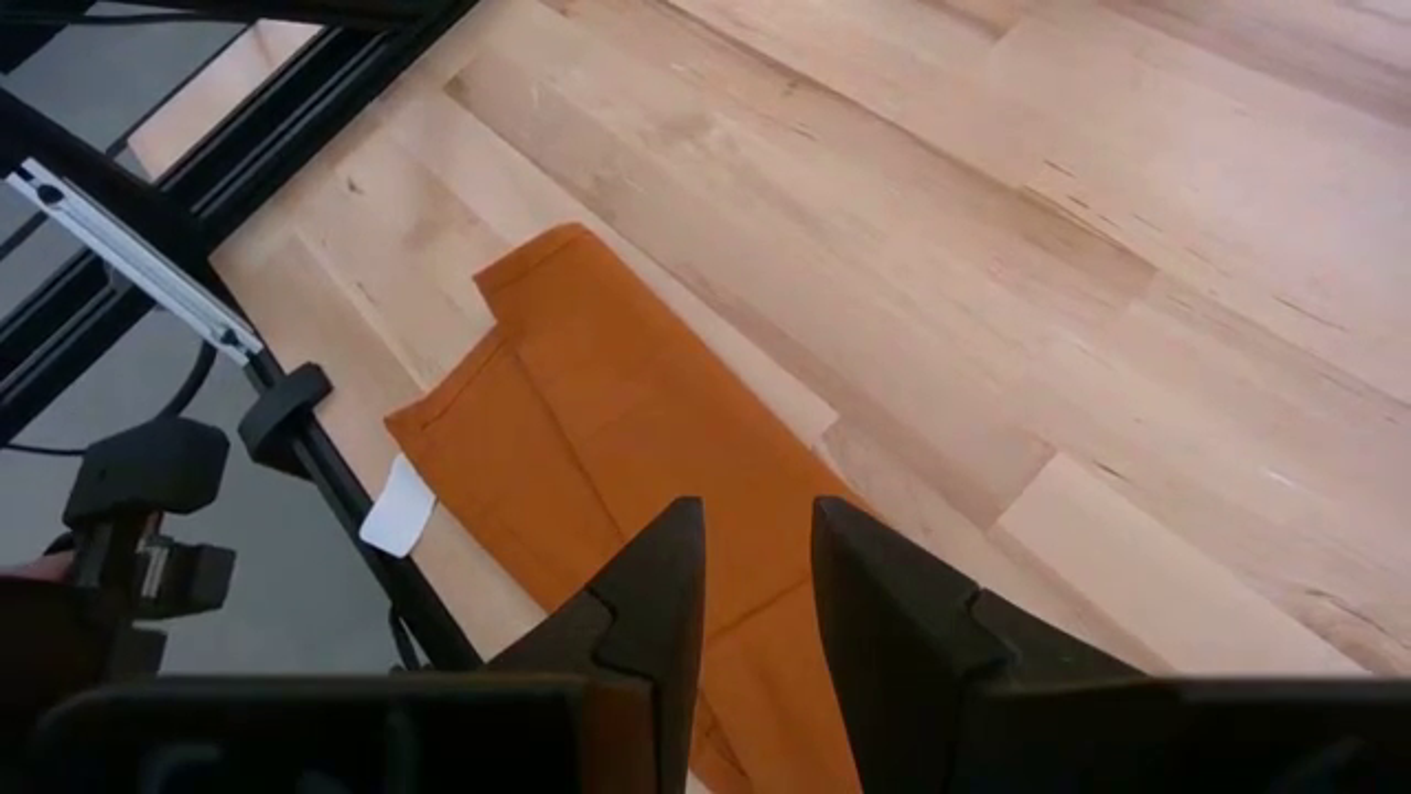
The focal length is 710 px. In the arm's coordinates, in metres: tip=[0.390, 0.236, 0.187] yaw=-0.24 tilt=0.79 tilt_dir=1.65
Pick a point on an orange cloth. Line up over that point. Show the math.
Orange cloth: at (642, 442)
Going straight down, the gripper lands at: (878, 623)
Error right in the image ≈ -0.103 m
Error up in the image ≈ 0.085 m
Image right, in the arm's axes = (cos(yaw), sin(yaw)) = (cos(-0.24), sin(-0.24)) = (0.971, -0.238)
Image up, in the arm's axes = (-sin(yaw), cos(yaw)) = (0.238, 0.971)
Move = error right × image right + error up × image up = -0.103 × (0.971, -0.238) + 0.085 × (0.238, 0.971) = (-0.080, 0.107) m
Goal = tip + move = (0.390, 0.236) + (-0.080, 0.107) = (0.310, 0.343) m
Length of the move = √((-0.080)² + 0.107²) = 0.134 m
Lined up already (within 0.02 m)? 0.134 ≥ 0.02, so no
